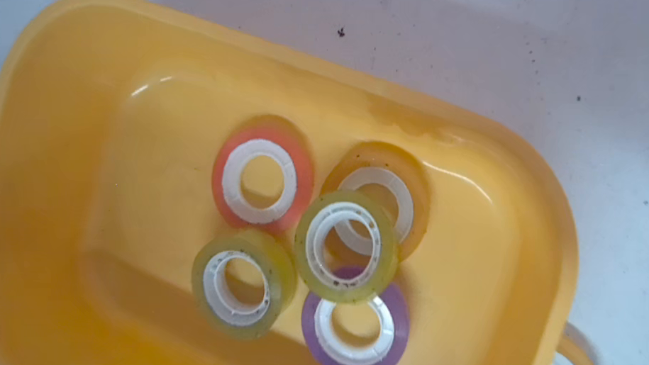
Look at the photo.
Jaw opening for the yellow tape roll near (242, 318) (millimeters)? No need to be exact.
47 mm
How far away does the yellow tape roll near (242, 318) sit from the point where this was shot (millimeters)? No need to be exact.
235 mm
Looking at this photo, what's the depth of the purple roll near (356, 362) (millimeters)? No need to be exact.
235 mm
